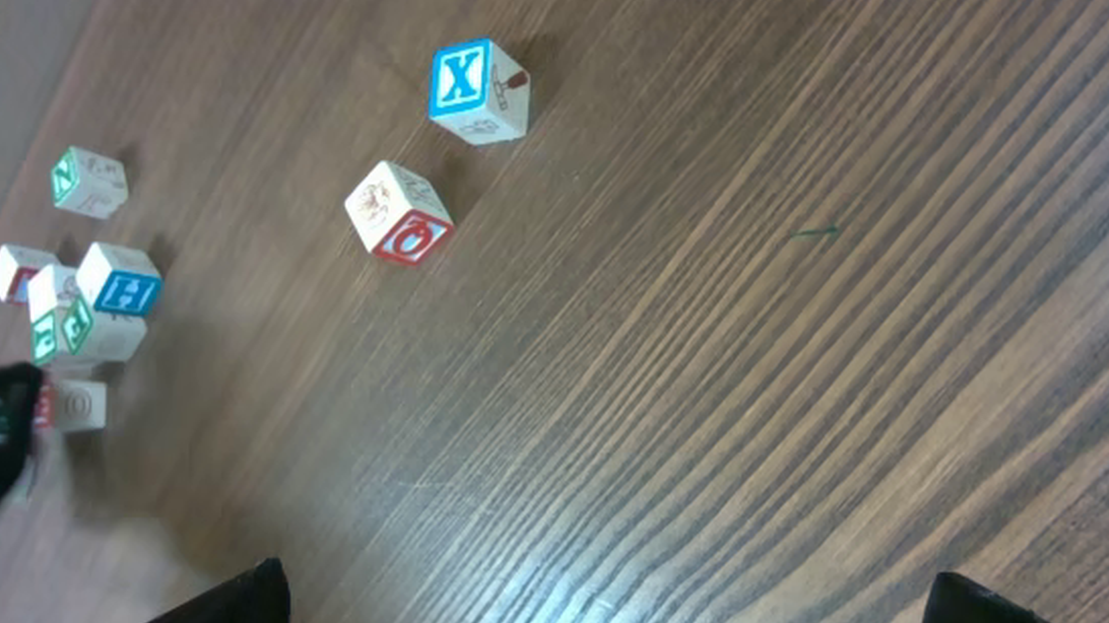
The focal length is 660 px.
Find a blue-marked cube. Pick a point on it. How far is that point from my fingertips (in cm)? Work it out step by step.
Where the fingertips would meet: pixel (603, 603), depth ≈ 9.5 cm
Blue-marked cube: pixel (478, 78), depth ≈ 26.1 cm
Forward = object depth − fingertip depth = 26.1 − 9.5 = 16.6 cm
Right of the fingertips ≈ -5.0 cm
Down from the fingertips ≈ -14.8 cm
Distance = √(forward² + right² + down²) = √(16.6² + (-5.0)² + (-14.8)²) = 22.8 cm
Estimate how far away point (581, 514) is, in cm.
25.7
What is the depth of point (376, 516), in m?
0.306
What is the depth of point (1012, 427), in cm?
19.4
